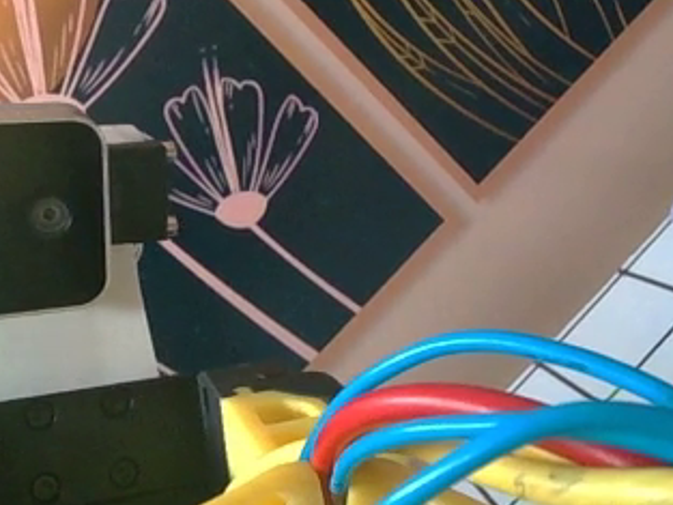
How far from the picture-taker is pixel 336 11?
696 mm

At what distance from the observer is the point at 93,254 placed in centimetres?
18.3

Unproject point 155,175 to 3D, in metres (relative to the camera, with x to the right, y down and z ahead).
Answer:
(-0.039, -0.017, 0.184)

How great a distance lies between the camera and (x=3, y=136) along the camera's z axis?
0.17 metres

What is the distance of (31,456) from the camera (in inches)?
6.85

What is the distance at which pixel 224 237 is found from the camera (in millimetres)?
703

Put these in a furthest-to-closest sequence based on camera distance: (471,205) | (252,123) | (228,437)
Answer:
1. (471,205)
2. (252,123)
3. (228,437)

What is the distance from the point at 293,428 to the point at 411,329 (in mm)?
589

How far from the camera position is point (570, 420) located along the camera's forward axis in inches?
2.58

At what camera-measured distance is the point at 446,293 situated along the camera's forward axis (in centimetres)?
74.8

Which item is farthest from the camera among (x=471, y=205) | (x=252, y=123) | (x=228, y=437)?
(x=471, y=205)

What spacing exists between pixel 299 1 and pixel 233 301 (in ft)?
0.84

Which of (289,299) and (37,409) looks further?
(289,299)

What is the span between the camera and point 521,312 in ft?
2.46

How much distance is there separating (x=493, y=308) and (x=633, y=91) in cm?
23.3

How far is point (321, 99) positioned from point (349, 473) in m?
0.64

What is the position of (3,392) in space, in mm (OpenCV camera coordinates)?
(-71, 30, 182)

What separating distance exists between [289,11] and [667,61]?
1.141ft

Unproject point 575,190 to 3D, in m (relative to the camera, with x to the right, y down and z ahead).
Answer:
(0.212, -0.056, 0.757)

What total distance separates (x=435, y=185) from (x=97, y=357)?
1.868 feet

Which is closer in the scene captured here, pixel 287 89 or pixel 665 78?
pixel 287 89

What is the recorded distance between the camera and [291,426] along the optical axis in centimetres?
16.4

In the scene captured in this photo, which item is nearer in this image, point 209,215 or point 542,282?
point 209,215
